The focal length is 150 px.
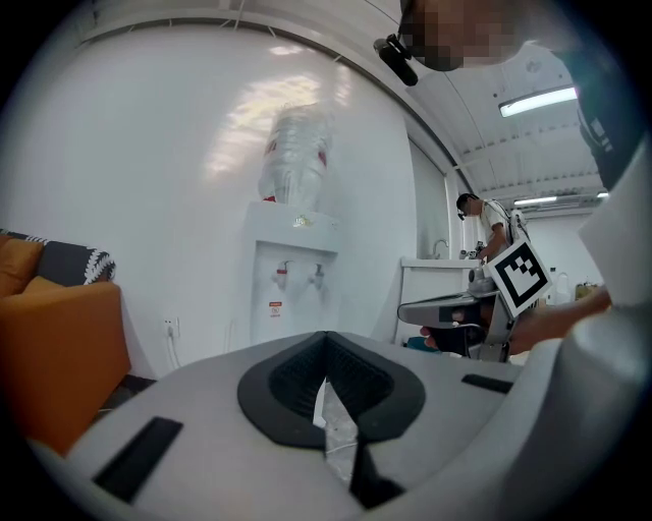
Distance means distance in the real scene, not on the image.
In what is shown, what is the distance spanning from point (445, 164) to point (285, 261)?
10.471 feet

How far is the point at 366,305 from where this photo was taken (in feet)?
2.948

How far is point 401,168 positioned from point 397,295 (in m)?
1.076

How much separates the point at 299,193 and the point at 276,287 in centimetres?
29.1

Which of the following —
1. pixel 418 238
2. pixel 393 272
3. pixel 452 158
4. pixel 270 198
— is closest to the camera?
pixel 270 198

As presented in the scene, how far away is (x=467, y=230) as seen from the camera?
2.603 metres

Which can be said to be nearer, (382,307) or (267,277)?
(267,277)

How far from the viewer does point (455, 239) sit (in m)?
2.056

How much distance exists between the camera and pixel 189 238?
1.593 feet

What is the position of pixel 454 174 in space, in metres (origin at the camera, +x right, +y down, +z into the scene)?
(2.397, -1.528, 2.120)

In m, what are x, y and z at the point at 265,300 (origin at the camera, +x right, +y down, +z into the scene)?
(-0.153, 0.113, 0.378)

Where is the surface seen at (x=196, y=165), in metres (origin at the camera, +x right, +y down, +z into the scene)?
(-0.546, -0.393, 0.483)

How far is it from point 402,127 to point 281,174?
5.658ft

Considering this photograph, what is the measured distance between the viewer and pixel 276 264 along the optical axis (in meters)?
0.399

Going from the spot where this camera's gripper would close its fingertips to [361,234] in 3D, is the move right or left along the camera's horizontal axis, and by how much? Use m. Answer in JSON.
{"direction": "right", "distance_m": 0.209}

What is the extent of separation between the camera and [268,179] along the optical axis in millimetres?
446

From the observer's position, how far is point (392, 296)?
1.026 metres

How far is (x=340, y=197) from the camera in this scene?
0.825 meters

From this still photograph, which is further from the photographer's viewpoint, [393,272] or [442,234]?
[442,234]

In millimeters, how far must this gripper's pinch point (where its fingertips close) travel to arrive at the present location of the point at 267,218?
319

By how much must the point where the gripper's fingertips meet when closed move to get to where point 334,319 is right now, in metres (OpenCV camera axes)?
(0.024, 0.142, 0.357)

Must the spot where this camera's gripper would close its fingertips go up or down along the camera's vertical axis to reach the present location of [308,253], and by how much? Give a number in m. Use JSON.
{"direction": "up", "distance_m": 0.064}

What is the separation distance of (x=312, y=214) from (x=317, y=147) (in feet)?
0.914

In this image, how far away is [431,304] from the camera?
0.556ft

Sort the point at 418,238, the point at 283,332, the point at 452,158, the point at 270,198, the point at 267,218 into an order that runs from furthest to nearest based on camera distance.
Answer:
the point at 452,158
the point at 418,238
the point at 270,198
the point at 283,332
the point at 267,218

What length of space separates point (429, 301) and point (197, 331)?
2.488ft

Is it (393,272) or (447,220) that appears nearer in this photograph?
(393,272)
